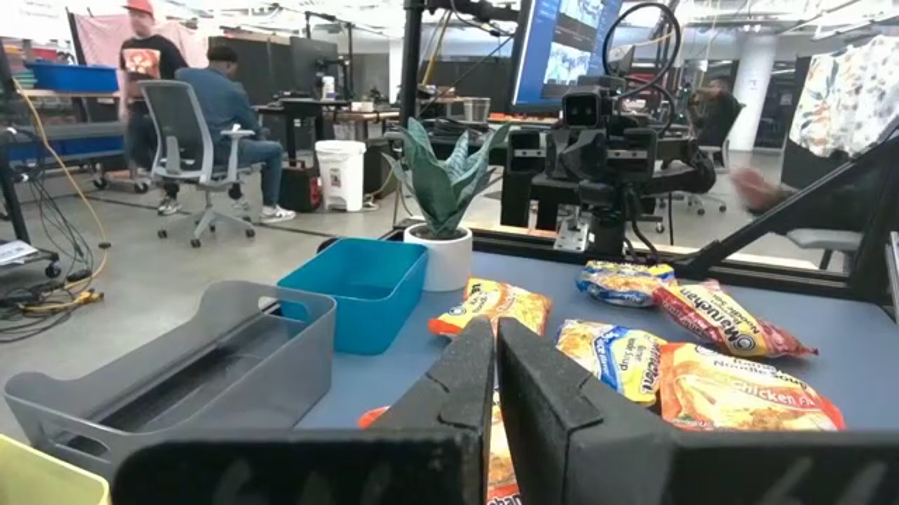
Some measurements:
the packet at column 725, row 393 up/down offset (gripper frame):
Down: 0.168 meters
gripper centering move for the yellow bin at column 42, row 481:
Left: 0.238 meters and down: 0.148 meters
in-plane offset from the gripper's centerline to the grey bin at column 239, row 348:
Left: 0.224 meters and down: 0.184 meters
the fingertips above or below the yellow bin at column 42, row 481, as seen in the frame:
Above
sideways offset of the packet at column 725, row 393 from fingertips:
Right: 0.204 meters
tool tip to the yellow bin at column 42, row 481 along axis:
0.096 meters
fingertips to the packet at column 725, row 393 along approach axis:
0.203 meters
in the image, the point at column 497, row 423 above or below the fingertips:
Below
